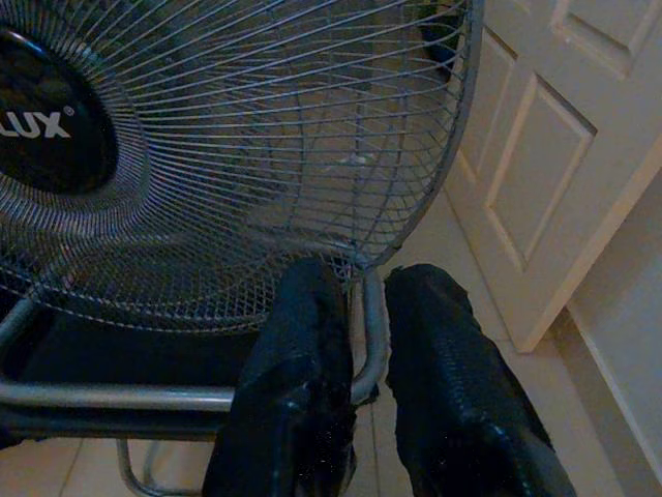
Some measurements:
depth of point column 11, row 149
Answer: Estimated at 210 mm.
In this photo, does point column 37, row 294 lie less than 730 mm from the point the shot was taken from? True or false?
Answer: True.
Checking: how far is point column 92, row 122 from my camera right now?
Answer: Maybe 201 mm.
